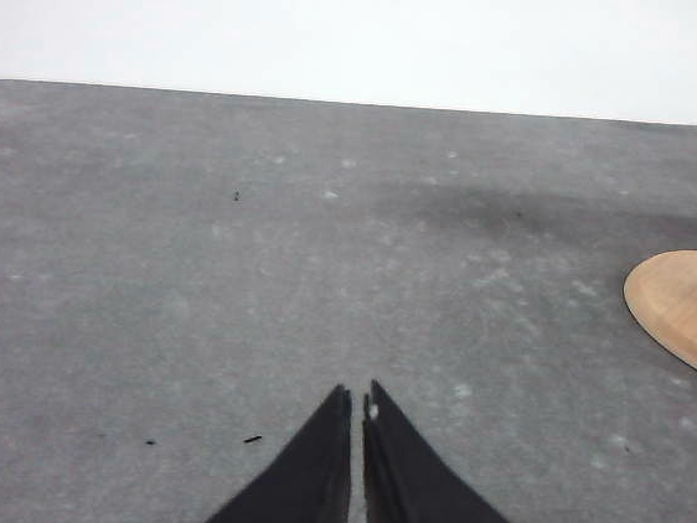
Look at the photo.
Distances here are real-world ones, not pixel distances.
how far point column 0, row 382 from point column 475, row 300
26.7 centimetres
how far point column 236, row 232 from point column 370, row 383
17.5 centimetres
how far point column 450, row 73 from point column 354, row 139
18.1 centimetres
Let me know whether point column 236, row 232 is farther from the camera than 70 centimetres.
No
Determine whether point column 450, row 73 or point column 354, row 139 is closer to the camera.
Point column 354, row 139
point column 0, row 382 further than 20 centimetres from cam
Yes
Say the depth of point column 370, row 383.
29.1 centimetres
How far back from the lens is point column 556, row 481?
24.8 centimetres
